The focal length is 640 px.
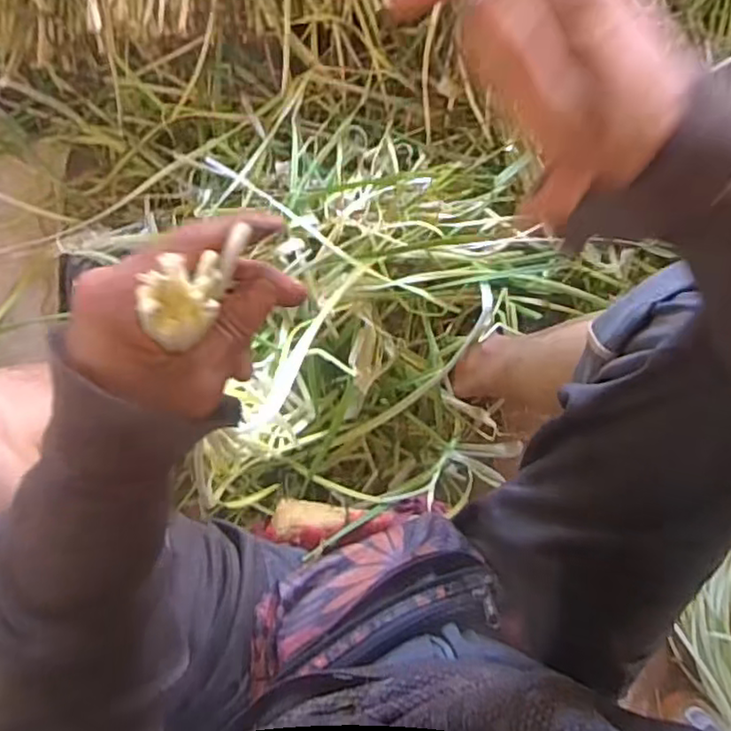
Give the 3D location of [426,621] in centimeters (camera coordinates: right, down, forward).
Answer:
(4.4, 18.7, 47.0)

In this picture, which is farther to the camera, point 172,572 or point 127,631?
point 172,572

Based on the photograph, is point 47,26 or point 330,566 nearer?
point 330,566

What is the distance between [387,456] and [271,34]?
0.511 m

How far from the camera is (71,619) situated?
294mm

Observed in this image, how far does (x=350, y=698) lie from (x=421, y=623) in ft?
0.281

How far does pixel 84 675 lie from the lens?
313 millimetres

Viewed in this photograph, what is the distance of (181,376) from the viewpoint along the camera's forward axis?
0.259m

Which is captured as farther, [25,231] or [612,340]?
[25,231]

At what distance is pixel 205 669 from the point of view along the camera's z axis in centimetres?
43.5

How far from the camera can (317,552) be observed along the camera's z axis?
1.851 ft

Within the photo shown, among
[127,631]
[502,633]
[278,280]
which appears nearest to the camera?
[278,280]

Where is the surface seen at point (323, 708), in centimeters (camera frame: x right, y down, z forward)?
(-2.6, 21.4, 40.2)

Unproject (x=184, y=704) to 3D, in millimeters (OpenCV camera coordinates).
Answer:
(-117, 220, 418)

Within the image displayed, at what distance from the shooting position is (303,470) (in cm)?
72.6

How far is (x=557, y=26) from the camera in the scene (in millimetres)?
190

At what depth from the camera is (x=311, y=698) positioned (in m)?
0.414

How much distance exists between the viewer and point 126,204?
0.766 metres

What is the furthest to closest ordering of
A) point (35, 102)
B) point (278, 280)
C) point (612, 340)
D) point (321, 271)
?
point (35, 102), point (321, 271), point (612, 340), point (278, 280)

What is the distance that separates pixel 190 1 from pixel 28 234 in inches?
13.08

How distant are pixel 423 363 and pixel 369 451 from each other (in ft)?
0.447

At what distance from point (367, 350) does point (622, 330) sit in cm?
32.4
